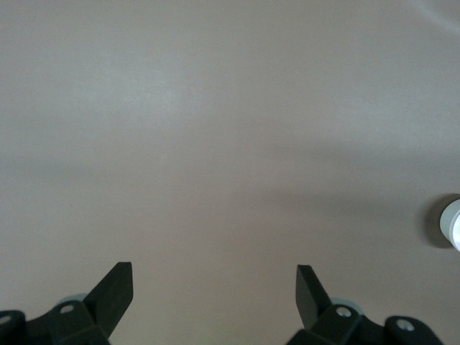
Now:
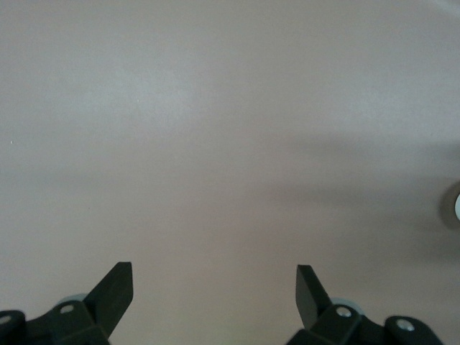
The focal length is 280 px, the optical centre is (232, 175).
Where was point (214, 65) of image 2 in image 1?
[204, 66]
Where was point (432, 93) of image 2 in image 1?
[421, 106]
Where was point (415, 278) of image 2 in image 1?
[397, 290]
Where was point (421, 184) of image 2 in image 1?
[407, 197]
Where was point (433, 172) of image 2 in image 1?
[419, 185]
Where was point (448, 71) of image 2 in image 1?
[438, 86]
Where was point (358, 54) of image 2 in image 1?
[349, 63]
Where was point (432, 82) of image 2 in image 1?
[421, 95]
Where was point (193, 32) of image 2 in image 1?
[185, 32]
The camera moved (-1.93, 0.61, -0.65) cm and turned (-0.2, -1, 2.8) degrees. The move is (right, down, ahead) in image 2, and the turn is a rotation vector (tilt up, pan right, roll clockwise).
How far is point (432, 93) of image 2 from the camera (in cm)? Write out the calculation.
Match in image 1: (421, 106)
Lens distortion: small
With the camera's turn undone = (421, 106) rotated by (0.2, 1, -2.8) degrees = (425, 95)
Parallax in x = 425 - 432 = -7 px, too small to triangulate
Depth by eye ≈ 53.0 cm
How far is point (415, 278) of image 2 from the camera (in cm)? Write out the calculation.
Match in image 1: (397, 290)
Lens distortion: small
With the camera's turn undone = (397, 290) rotated by (0.2, 1, -2.8) degrees = (409, 282)
Parallax in x = 409 - 415 = -6 px, too small to triangulate
Depth by eye ≈ 60.5 cm
